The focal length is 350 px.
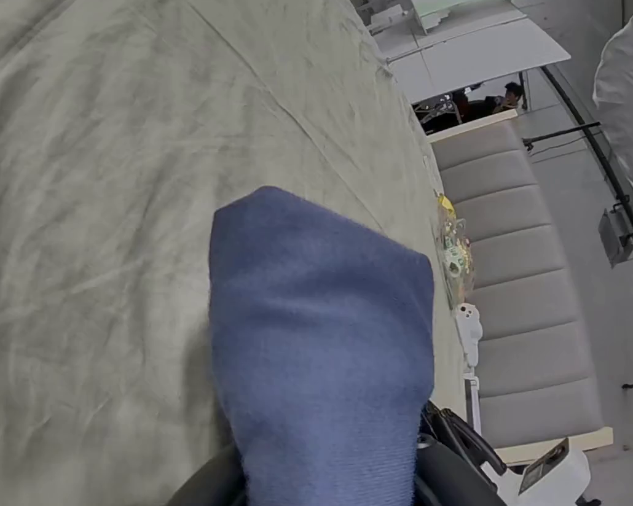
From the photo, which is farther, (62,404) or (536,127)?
(536,127)

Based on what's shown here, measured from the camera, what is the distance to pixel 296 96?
305 mm

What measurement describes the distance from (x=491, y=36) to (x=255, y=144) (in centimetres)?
363.0

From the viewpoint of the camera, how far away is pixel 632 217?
15.221 ft

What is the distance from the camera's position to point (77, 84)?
0.114 m

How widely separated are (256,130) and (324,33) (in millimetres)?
334

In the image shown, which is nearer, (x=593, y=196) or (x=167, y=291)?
(x=167, y=291)

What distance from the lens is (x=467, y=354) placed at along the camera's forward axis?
822mm

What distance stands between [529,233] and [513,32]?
9.445 ft

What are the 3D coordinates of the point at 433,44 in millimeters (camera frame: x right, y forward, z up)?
(1174, 3093, 2183)

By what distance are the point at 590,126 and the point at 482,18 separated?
2.500m

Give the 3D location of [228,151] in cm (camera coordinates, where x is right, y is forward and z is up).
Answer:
(-5.2, 19.8, 6.0)

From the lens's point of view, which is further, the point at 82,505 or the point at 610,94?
the point at 610,94

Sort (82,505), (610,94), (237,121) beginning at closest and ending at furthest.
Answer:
1. (82,505)
2. (237,121)
3. (610,94)

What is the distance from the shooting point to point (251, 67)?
24.5 cm

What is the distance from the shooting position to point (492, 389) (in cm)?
83.9

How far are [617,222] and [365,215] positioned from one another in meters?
7.093

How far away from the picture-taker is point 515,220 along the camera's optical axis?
1001 mm

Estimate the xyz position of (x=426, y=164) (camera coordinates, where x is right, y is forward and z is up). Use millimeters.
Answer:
(335, 1017, 273)

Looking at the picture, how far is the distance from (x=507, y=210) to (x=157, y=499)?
1175 mm

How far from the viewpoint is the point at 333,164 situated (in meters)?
0.346

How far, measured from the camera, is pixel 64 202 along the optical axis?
10.4 cm

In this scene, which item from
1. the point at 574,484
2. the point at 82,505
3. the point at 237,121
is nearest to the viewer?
the point at 82,505
